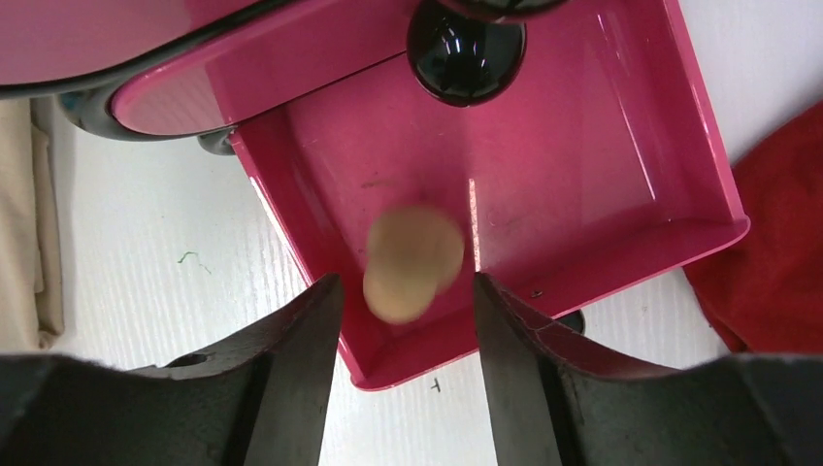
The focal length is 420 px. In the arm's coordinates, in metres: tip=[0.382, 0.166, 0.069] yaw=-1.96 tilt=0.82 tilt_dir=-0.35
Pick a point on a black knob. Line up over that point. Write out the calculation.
Black knob: at (464, 52)
Spot straight below the gripper: (407, 271)
Offset right in the picture ≈ 0.016 m
Offset up in the picture ≈ 0.063 m
Picture right, in the arm's axes = (cos(yaw), sin(yaw)) = (cos(-1.96), sin(-1.96)) = (-0.379, -0.925)
Picture up, in the arm's axes = (-sin(yaw), cos(yaw)) = (0.925, -0.379)
Move = offset right · picture right + offset up · picture up = 0.016 · (-0.379, -0.925) + 0.063 · (0.925, -0.379) = (0.052, -0.039) m
Goal = tip + move = (0.382, 0.166) + (0.052, -0.039) = (0.434, 0.127) m
Distance to move = √(0.052² + (-0.039)²) = 0.065 m
Lined up already (within 0.02 m)? 0.065 ≥ 0.02, so no
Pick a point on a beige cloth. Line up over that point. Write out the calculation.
Beige cloth: at (29, 245)
Spot straight below the gripper: (407, 271)
Offset right in the picture ≈ -0.179 m
Offset up in the picture ≈ 0.008 m
Picture right, in the arm's axes = (cos(yaw), sin(yaw)) = (cos(-1.96), sin(-1.96)) = (-0.379, -0.925)
Picture up, in the arm's axes = (-sin(yaw), cos(yaw)) = (0.925, -0.379)
Move = offset right · picture right + offset up · picture up = -0.179 · (-0.379, -0.925) + 0.008 · (0.925, -0.379) = (0.075, 0.163) m
Goal = tip + move = (0.382, 0.166) + (0.075, 0.163) = (0.457, 0.329) m
Distance to move = √(0.075² + 0.163²) = 0.179 m
Lined up already (within 0.02 m)? 0.179 ≥ 0.02, so no
